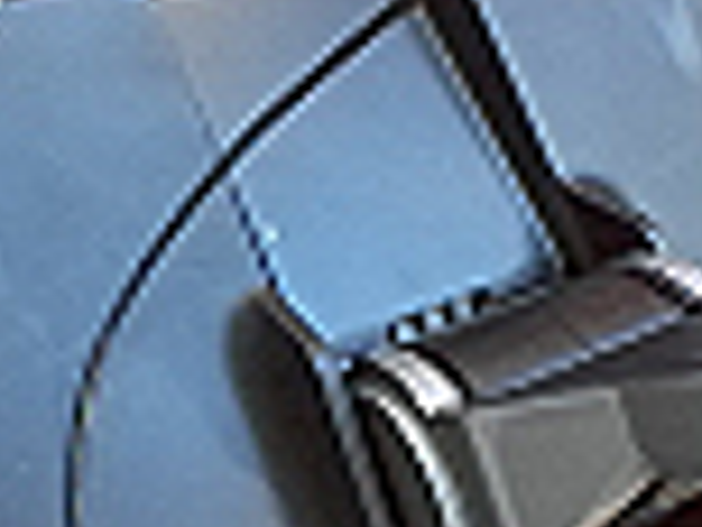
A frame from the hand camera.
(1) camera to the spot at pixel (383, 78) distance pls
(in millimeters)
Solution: Approximately 499mm
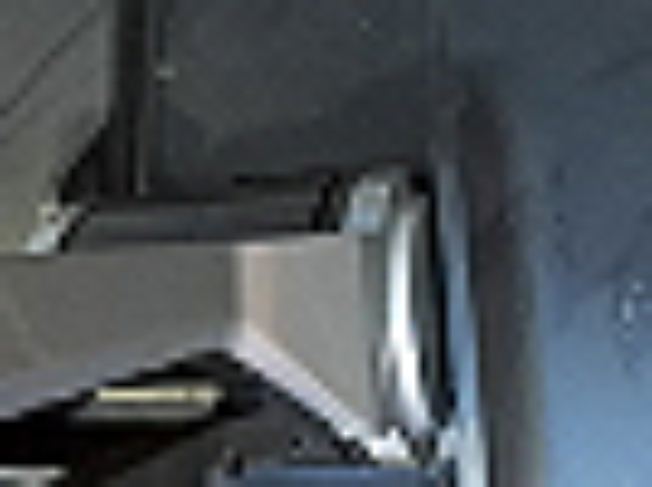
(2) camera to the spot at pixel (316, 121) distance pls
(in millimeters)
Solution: Approximately 460mm
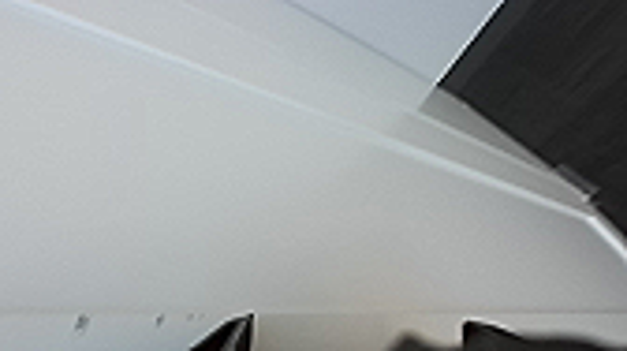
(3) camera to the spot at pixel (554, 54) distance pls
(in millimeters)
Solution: Approximately 929mm
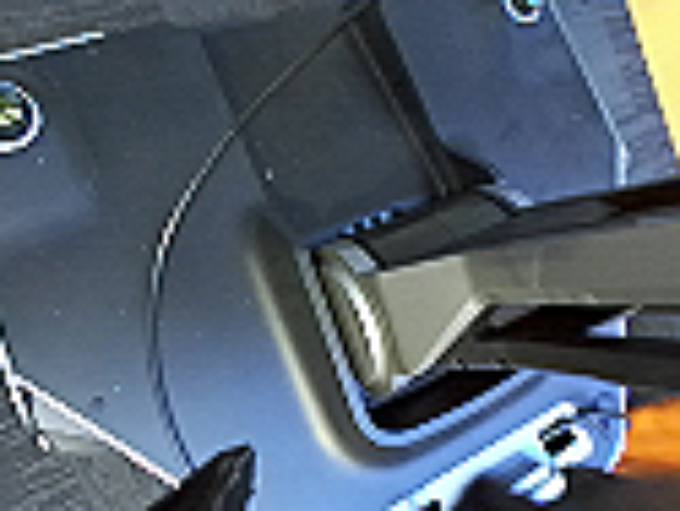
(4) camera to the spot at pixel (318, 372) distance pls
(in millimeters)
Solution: Approximately 384mm
